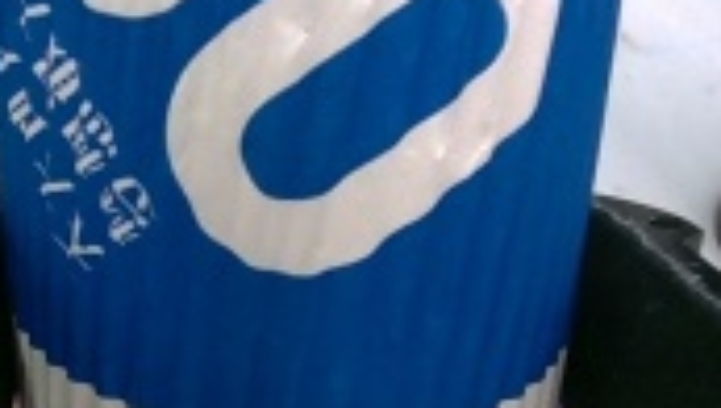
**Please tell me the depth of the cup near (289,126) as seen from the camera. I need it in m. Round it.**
roughly 0.08 metres

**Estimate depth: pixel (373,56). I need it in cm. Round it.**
roughly 8 centimetres

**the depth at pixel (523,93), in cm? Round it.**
roughly 8 centimetres

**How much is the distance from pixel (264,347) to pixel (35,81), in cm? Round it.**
roughly 3 centimetres

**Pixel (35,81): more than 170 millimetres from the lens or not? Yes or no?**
no

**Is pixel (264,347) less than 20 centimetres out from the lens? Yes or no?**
yes

